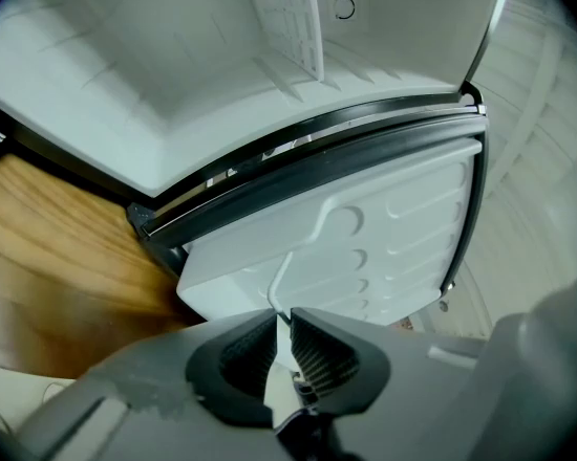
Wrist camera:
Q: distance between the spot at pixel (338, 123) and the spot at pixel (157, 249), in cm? 23 centimetres
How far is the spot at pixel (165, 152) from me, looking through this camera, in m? 0.14 metres
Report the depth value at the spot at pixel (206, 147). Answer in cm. 13 centimetres
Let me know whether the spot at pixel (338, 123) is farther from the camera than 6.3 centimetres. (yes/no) Yes
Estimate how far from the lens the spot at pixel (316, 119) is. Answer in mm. 131 millimetres
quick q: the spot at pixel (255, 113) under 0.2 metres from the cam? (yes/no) Yes
